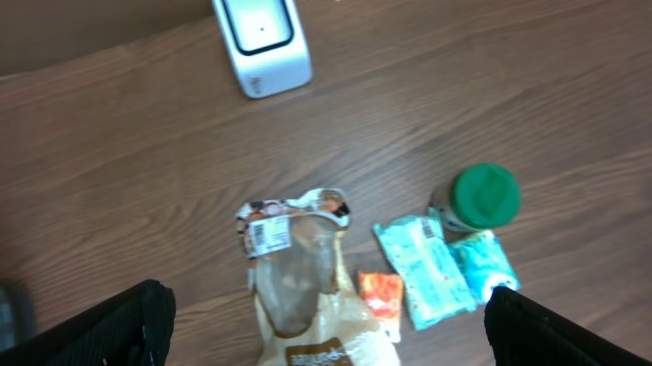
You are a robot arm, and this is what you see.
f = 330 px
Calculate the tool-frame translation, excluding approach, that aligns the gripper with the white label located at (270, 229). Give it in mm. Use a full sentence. The in-plane displacement from the gripper axis to the white label located at (270, 229) amounts to 64 millimetres left and 140 millimetres down.
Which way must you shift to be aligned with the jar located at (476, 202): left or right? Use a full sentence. In this image, the jar located at (476, 202) sits on the gripper's right.
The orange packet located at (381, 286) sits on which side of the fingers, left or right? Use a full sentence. The side of the gripper that the orange packet located at (381, 286) is on is the right.
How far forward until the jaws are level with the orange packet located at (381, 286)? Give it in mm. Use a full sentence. The remaining forward travel before the fingers are even with the orange packet located at (381, 286) is 210 millimetres.
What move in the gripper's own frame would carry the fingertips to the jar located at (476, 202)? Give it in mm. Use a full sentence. In the end effector's own frame, reaching the jar located at (476, 202) takes a move of 148 millimetres right, 89 millimetres down and 216 millimetres forward.
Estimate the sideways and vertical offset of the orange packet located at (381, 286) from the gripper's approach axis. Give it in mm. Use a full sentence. The in-plane displacement from the gripper axis to the orange packet located at (381, 286) amounts to 61 millimetres right and 192 millimetres down.
